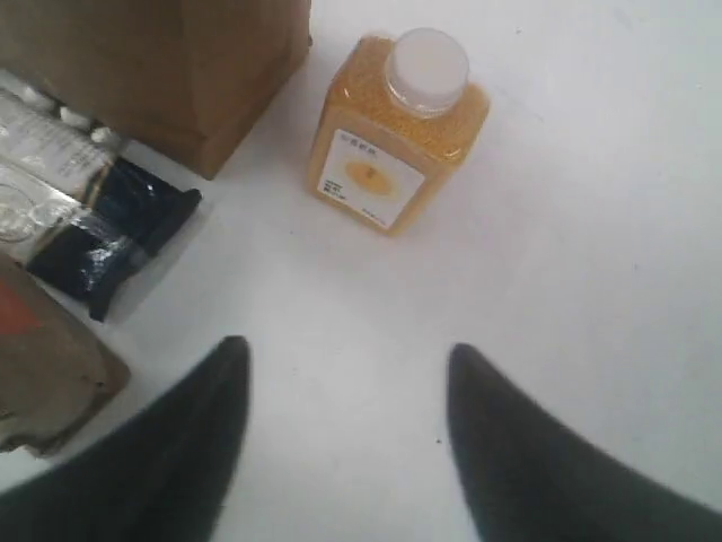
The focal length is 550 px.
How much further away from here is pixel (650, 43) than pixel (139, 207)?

approximately 14.8 cm

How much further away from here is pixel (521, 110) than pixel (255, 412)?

approximately 11.9 cm

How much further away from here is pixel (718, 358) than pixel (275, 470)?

approximately 7.1 cm

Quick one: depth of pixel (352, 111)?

approximately 29.3 cm

